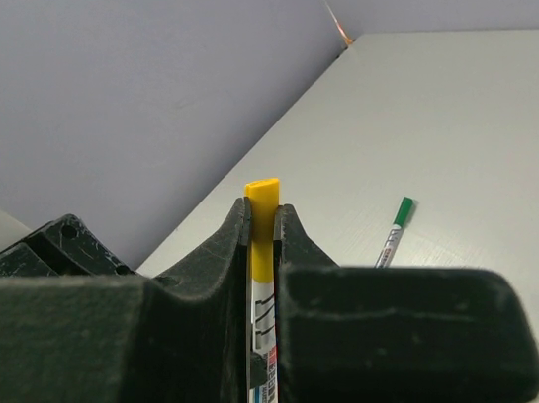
* **side offset the yellow cap at (263,192) (centimetres; positive means right):** -0.5
